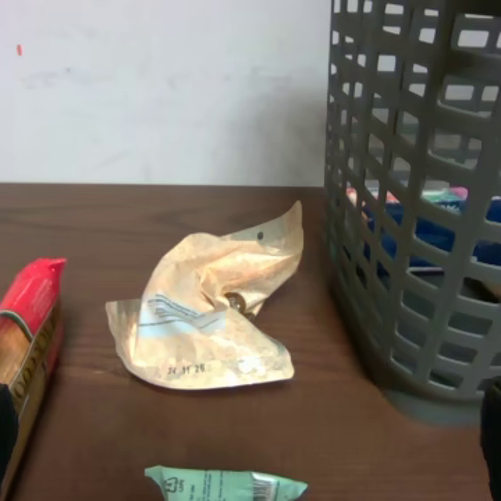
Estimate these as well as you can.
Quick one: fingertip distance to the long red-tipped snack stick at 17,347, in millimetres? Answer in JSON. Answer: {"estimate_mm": 205}
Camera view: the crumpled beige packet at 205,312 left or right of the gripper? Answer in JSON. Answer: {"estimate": "left"}
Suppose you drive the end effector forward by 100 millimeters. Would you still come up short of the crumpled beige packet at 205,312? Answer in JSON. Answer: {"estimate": true}
